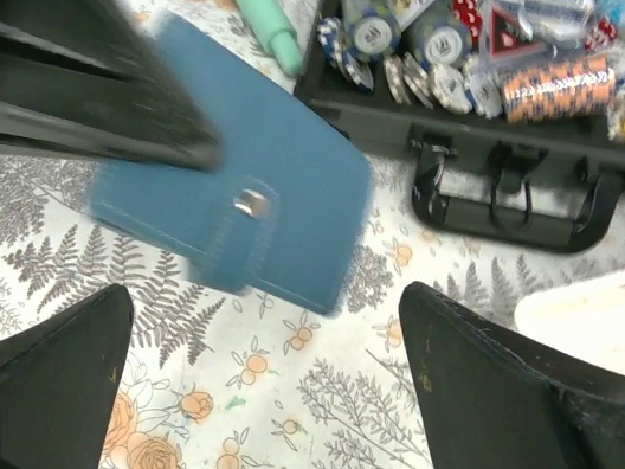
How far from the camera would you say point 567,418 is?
0.231ft

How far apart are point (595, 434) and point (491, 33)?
39.1 cm

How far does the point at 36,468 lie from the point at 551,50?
41.0 centimetres

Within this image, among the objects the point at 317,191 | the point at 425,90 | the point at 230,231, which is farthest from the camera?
the point at 425,90

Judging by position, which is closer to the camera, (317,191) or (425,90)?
(317,191)

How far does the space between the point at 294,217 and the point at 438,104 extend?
0.23 m

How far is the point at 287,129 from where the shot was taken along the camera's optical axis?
0.19 metres

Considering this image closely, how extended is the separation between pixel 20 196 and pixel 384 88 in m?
0.28

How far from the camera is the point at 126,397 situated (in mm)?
303

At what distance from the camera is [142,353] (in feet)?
1.04

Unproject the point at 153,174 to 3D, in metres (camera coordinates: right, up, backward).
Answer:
(-0.052, 0.020, -0.164)

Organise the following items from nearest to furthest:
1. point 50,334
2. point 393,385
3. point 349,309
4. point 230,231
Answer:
point 50,334 < point 230,231 < point 393,385 < point 349,309

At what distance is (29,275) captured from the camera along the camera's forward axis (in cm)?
33.4

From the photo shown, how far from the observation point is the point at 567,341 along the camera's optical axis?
0.35m

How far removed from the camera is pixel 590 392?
7.4 centimetres

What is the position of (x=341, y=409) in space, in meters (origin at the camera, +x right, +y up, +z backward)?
(0.017, -0.106, -0.314)

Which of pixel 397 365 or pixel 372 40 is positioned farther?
pixel 372 40

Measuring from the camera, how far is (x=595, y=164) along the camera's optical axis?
1.203 feet

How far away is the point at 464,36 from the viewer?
0.38 meters

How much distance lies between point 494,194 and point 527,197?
0.02m

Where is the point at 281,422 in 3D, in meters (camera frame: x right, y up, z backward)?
(-0.019, -0.112, -0.306)

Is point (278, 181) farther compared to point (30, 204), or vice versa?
point (30, 204)
